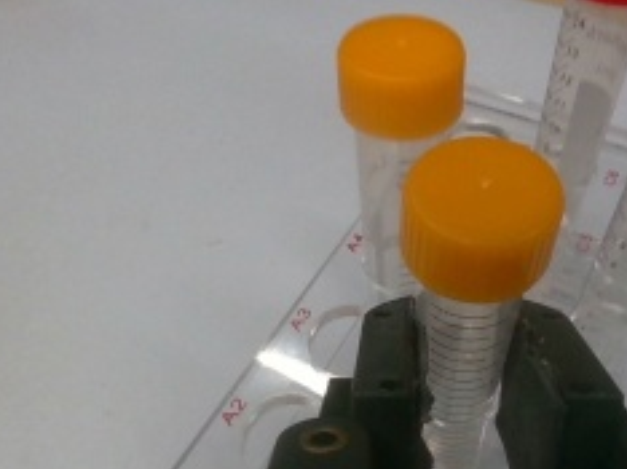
Operator: Sorting by position in the frame with the highest in the image listed first, which of the smooth orange screw cap @ (480, 207) or the orange-capped tube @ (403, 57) comes first?
Robot: the orange-capped tube
Operator: If the robot collected items in top-down order as shown in the photo, which of the smooth orange screw cap @ (480, 207) or the orange-capped tube would be collected earlier?
Robot: the orange-capped tube
Operator: Which direction should the orange-capped tube be pushed, away from the camera or toward the camera, so it ends up the same distance from the lens as the smooth orange screw cap @ (480, 207)?
Robot: toward the camera
